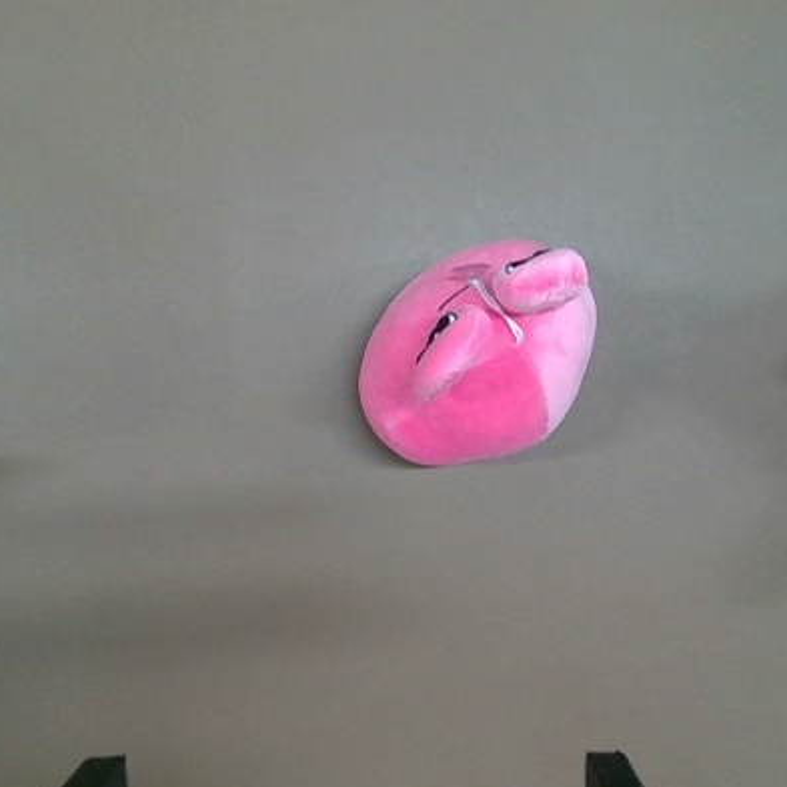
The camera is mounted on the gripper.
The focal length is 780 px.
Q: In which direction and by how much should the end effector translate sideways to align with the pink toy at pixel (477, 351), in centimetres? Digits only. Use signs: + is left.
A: -6
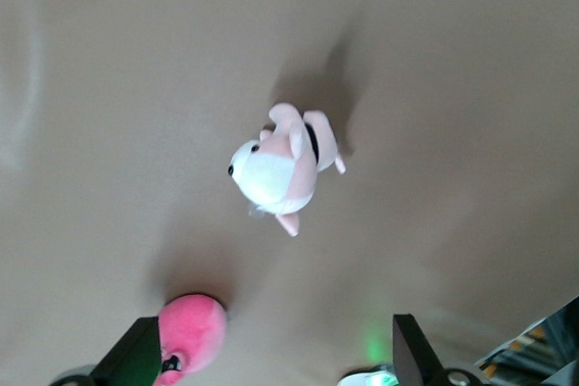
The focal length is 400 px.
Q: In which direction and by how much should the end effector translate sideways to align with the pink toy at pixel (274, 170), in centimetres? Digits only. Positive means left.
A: 2
